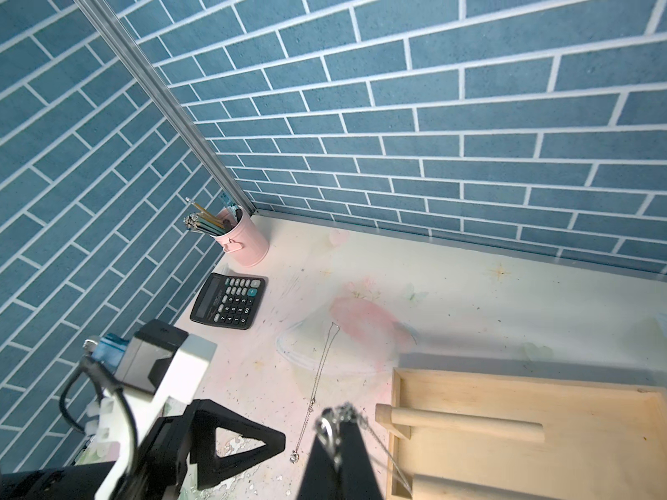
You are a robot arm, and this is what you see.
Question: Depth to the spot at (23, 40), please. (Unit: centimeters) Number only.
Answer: 46.3

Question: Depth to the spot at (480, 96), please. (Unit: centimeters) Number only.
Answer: 35.8

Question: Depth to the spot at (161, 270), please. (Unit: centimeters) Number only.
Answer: 70.9

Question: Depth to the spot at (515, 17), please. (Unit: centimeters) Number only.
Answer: 29.1

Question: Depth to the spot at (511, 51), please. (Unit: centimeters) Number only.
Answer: 31.2

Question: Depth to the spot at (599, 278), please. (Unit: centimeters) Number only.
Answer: 43.8

